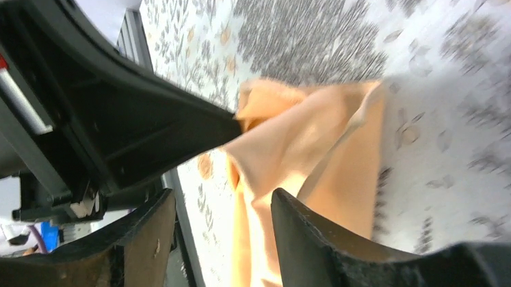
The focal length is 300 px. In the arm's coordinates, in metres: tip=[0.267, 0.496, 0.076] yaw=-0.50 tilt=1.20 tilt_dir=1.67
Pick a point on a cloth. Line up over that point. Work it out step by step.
Cloth: at (305, 149)
Going straight down, the gripper lands at: (250, 191)
Error right in the image ~ 0.018 m
Error up in the image ~ 0.022 m
Image right, in the arm's axes = (cos(yaw), sin(yaw)) = (cos(-0.50), sin(-0.50)) = (0.878, -0.479)
Image up, in the arm's axes = (-sin(yaw), cos(yaw)) = (0.479, 0.878)
Move = error right * image right + error up * image up = 0.018 * (0.878, -0.479) + 0.022 * (0.479, 0.878) = (0.026, 0.011) m
New position = tip + move = (0.267, 0.496) + (0.026, 0.011) = (0.293, 0.507) m
Length of the move = sqrt(0.026**2 + 0.011**2) = 0.028 m
Lined up before moving (within 0.02 m)? 0.028 >= 0.02, so no
